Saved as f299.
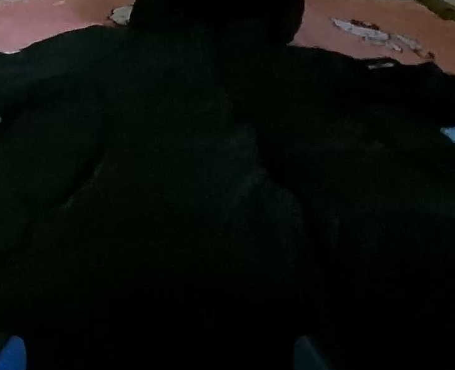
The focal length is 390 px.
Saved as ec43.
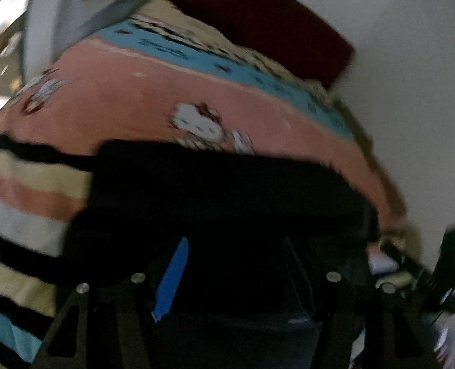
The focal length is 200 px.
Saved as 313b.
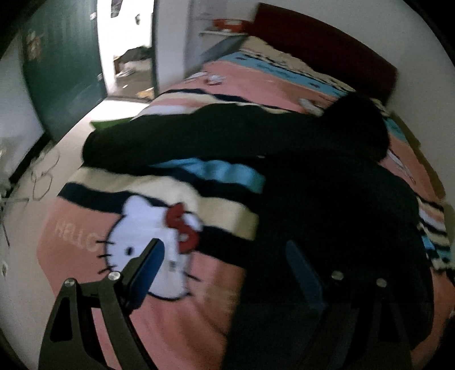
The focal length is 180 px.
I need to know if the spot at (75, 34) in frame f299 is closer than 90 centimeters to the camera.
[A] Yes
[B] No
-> A
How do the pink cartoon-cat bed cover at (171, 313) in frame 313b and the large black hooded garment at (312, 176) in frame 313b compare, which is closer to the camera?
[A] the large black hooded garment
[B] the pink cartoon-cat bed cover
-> B
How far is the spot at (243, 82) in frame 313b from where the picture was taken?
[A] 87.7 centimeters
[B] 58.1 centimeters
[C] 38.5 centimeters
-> B
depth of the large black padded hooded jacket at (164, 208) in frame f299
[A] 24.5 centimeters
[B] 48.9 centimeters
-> A
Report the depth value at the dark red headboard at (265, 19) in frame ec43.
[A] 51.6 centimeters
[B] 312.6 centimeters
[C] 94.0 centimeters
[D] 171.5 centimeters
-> C
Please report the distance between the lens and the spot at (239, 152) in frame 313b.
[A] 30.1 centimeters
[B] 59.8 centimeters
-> A
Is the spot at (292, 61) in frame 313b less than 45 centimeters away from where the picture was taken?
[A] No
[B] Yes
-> A
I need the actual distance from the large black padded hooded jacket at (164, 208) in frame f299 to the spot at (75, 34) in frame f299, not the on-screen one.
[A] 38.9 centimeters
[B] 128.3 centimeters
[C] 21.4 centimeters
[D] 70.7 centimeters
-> A
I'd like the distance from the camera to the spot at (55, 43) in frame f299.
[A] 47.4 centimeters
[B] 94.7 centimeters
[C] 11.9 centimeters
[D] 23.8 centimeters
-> A
